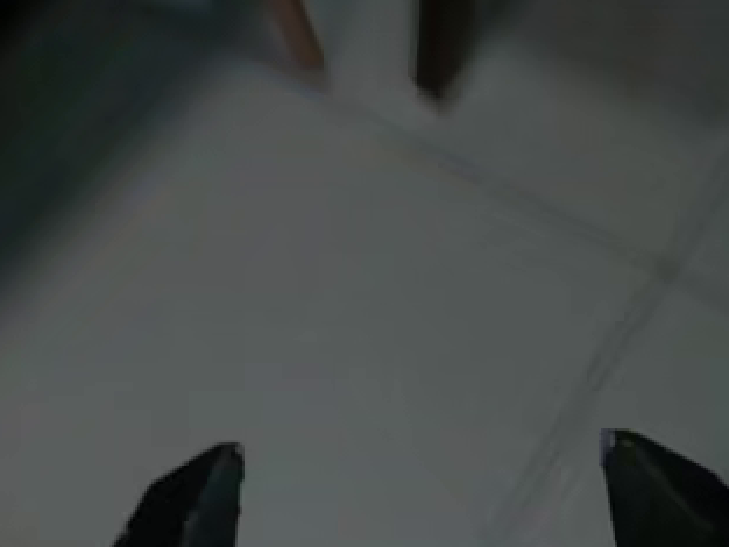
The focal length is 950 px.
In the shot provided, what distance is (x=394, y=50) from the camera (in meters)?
0.928

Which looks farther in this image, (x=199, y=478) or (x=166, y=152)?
(x=166, y=152)

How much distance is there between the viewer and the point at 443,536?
0.671m

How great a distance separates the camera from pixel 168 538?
8.5 cm

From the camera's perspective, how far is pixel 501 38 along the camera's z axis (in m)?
0.945

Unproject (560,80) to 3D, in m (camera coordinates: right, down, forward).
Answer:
(0.186, -0.183, 0.922)

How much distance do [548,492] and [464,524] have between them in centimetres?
7.1

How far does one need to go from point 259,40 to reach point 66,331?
0.339m

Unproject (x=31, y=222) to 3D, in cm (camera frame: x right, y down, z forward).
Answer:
(-28.8, -4.4, 81.8)

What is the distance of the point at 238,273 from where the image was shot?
31.16 inches

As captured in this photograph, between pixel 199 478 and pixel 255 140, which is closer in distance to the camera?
pixel 199 478

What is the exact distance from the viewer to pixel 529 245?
82.6cm

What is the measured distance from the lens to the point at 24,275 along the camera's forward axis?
800mm

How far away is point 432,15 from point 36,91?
1.209ft

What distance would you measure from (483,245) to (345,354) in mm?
160

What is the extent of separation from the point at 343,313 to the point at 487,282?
0.413ft

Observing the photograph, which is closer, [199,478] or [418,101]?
[199,478]

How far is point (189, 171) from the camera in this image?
840 mm

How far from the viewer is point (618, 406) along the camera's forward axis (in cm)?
75.1

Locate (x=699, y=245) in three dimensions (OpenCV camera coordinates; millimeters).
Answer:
(293, -24, 837)

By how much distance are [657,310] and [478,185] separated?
0.190 metres
